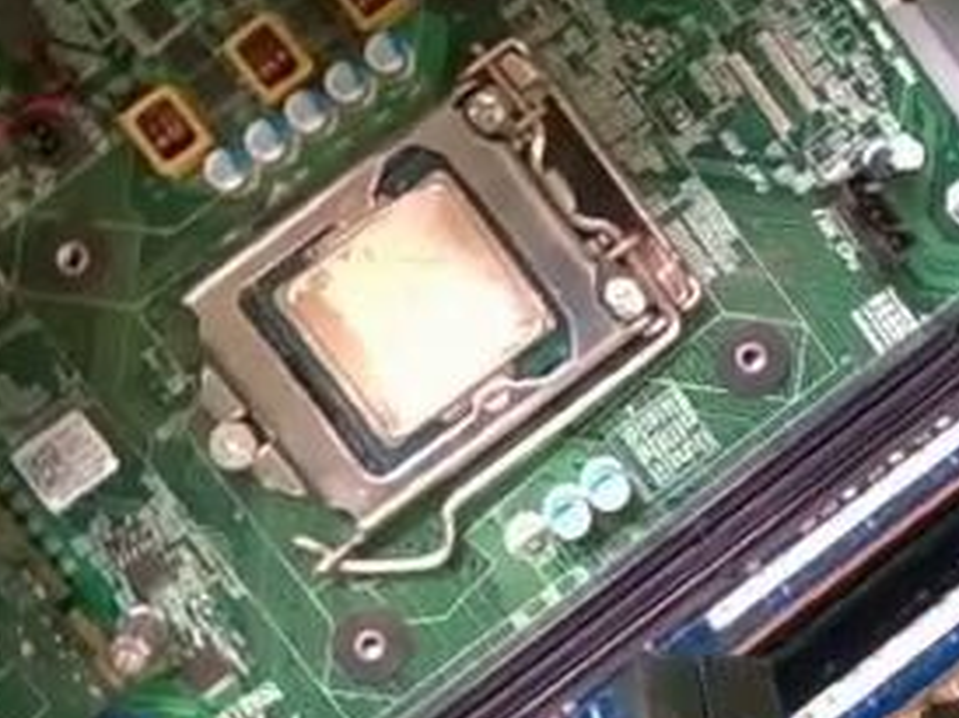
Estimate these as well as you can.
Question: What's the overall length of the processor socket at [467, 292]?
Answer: roughly 7.3 cm

